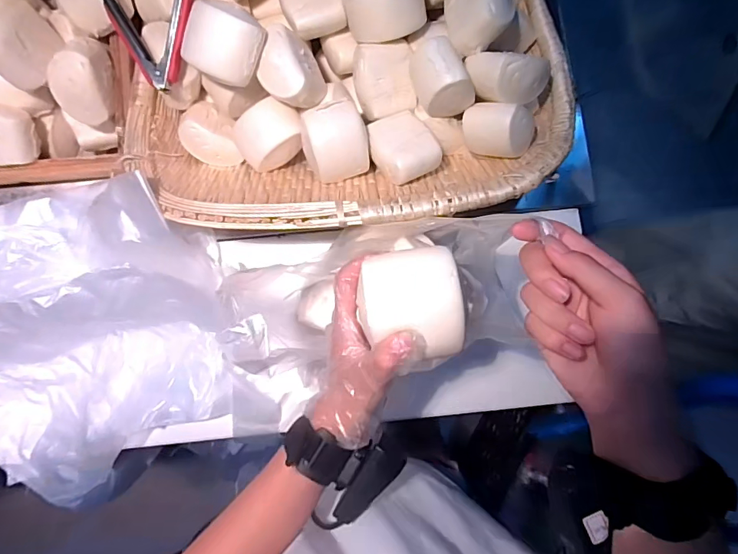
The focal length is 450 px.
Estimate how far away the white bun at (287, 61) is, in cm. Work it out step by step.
Edges: (268, 26), (312, 107)
Physical size ≈ 10.2 cm
Apparent size = √((312 - 268)² + (107 - 26)²) = 92 px
Distance = focal length × physical size / apparent size = 450 × 10.2 / 92 = 49.9 cm
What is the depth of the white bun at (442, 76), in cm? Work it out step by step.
Edges: (428, 38), (452, 116)
Physical size ≈ 8.8 cm
Apparent size = √((452 - 428)² + (116 - 38)²) = 82 px
Distance = focal length × physical size / apparent size = 450 × 8.8 / 82 = 48.3 cm
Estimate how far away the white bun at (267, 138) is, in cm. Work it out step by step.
Edges: (241, 155), (298, 113)
Physical size ≈ 8.3 cm
Apparent size = √((298 - 241)² + (155 - 113)²) = 71 px
Distance = focal length × physical size / apparent size = 450 × 8.3 / 71 = 52.6 cm
